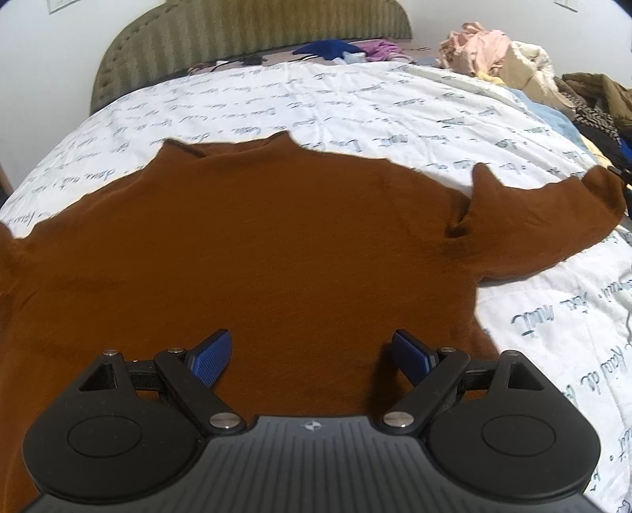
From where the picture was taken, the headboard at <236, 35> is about 981 mm away.
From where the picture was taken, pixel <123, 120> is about 416 mm away.
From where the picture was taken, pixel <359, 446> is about 51 mm away.
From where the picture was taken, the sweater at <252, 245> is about 214 mm away.
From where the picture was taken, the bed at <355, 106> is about 408 mm away.
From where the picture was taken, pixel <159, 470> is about 40 mm away.
